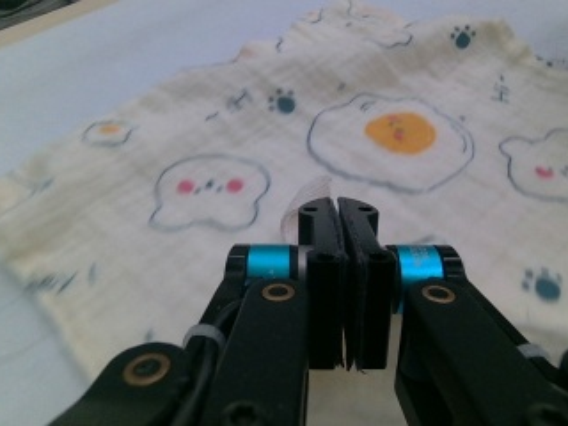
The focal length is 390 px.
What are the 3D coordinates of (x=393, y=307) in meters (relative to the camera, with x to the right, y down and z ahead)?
(0.022, 0.019, 0.078)

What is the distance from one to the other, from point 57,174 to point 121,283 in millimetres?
81

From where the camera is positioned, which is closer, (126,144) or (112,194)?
(112,194)

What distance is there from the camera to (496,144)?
7.97 inches

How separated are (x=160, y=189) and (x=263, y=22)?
0.167m

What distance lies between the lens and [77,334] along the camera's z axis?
154mm

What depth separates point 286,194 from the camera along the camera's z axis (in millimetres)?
190

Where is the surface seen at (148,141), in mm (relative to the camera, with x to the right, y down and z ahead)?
(-76, -40, 218)

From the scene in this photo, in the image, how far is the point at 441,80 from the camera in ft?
0.782

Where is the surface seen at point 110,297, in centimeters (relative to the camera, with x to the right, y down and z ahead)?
(-7.2, 3.5, 16.3)

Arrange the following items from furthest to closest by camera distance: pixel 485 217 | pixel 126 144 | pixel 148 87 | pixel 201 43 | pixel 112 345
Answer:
pixel 201 43 > pixel 148 87 > pixel 126 144 > pixel 485 217 > pixel 112 345

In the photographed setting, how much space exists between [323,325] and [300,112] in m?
0.168

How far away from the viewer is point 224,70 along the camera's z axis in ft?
0.772

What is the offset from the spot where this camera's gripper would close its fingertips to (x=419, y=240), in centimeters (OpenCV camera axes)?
(4.7, 0.5, 5.7)

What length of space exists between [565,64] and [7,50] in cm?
38.4

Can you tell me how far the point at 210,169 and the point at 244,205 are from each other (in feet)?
0.102

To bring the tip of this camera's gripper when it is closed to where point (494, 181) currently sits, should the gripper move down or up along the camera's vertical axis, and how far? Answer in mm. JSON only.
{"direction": "up", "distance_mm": 23}

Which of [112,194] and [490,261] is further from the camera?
[112,194]

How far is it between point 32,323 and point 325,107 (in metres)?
0.180

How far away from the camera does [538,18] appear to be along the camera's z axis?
0.277m

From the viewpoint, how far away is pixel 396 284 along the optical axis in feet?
0.256

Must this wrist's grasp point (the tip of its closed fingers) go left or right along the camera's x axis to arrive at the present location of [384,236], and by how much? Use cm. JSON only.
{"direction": "right", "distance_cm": 3.2}

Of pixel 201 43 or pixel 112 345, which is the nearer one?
pixel 112 345

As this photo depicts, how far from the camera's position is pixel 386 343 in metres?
0.078

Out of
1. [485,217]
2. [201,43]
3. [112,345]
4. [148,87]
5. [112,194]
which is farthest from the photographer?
[201,43]

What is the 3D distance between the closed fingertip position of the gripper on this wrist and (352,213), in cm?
1.9

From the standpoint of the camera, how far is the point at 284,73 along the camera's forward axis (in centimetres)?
22.7
